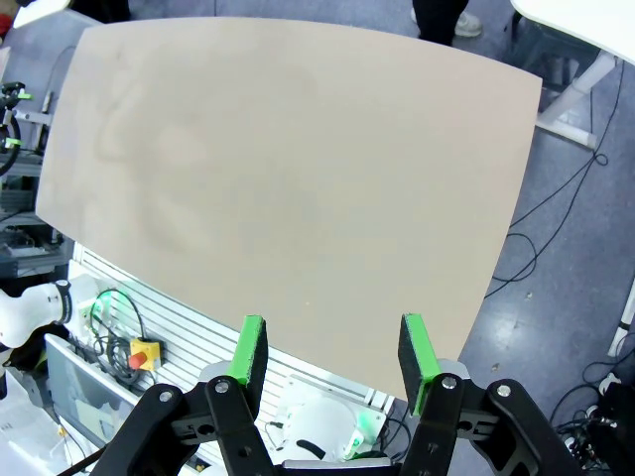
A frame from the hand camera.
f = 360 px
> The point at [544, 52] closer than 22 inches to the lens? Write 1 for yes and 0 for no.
0
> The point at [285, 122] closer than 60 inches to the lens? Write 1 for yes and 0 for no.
1
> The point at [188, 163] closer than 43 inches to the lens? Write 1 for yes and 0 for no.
1
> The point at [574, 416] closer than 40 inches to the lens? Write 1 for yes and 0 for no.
0
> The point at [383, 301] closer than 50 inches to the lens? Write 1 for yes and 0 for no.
1
